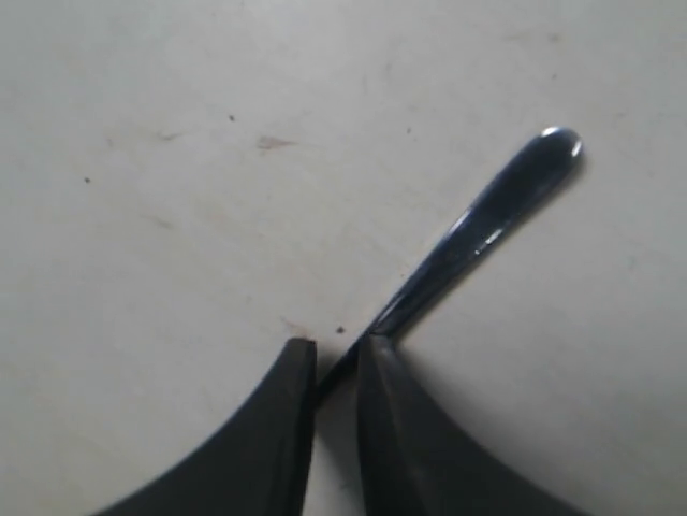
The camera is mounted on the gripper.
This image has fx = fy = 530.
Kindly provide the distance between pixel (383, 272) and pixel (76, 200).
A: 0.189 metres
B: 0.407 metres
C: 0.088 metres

C: 0.088 metres

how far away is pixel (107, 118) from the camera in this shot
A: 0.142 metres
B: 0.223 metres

A: 0.142 metres

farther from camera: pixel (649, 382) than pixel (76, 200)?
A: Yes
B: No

B: No

